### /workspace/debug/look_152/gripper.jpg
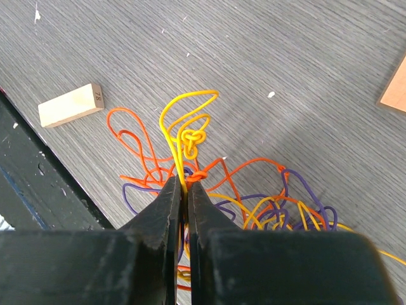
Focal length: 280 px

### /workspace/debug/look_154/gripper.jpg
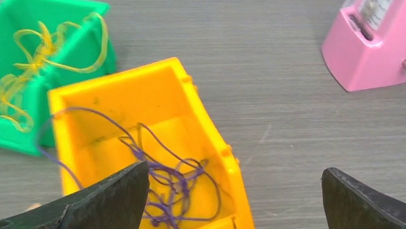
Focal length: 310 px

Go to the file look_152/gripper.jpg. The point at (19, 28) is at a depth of 12 in.
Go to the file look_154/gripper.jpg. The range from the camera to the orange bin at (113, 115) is 13 in.
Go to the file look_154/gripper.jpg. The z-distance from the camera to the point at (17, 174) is 13 in.
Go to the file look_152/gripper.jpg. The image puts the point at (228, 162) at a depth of 9 in.
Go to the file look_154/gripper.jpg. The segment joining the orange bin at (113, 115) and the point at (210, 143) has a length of 5 in.
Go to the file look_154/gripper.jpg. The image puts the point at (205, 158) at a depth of 11 in.
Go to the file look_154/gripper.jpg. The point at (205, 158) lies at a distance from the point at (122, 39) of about 10 in.
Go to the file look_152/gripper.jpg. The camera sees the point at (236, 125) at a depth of 9 in.
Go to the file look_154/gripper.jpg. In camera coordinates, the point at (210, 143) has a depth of 10 in.
